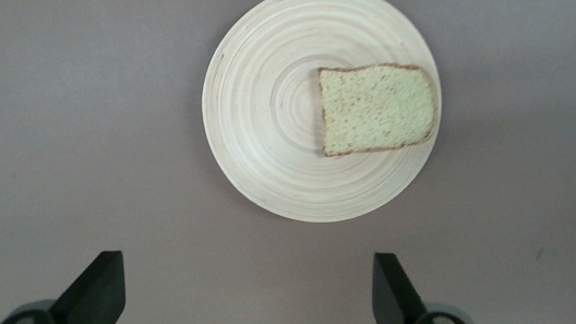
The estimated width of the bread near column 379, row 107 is 143 mm.
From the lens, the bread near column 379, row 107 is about 535 mm away.
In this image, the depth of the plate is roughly 558 mm.
